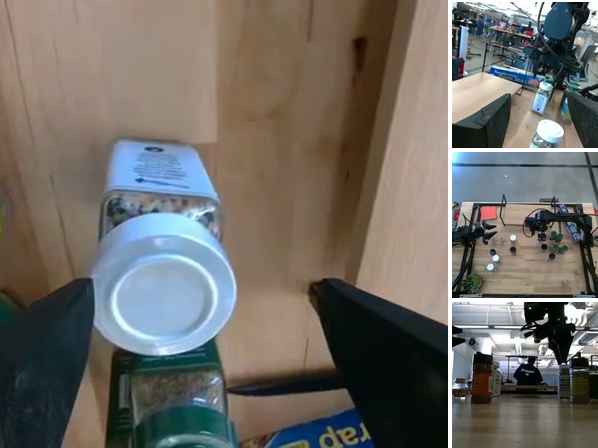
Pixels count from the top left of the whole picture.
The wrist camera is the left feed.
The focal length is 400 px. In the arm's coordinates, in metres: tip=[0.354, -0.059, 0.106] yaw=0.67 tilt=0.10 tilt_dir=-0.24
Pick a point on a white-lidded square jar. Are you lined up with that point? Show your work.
White-lidded square jar: at (163, 289)
Where the gripper would land: (204, 279)
Offset right in the picture ≈ -0.012 m
Offset up in the picture ≈ -0.002 m
Picture right, in the arm's axes = (cos(yaw), sin(yaw)) = (cos(0.67), sin(0.67)) = (0.784, 0.621)
Picture up, in the arm's axes = (-sin(yaw), cos(yaw)) = (-0.621, 0.784)
Move = offset right * picture right + offset up * picture up = -0.012 * (0.784, 0.621) + (-0.002) * (-0.621, 0.784) = (-0.008, -0.009) m
Goal = tip + move = (0.354, -0.059) + (-0.008, -0.009) = (0.346, -0.068) m
Distance to move = sqrt((-0.008)^2 + (-0.009)^2) = 0.012 m
Lined up (within 0.02 m)? 0.012 < 0.02, so yes
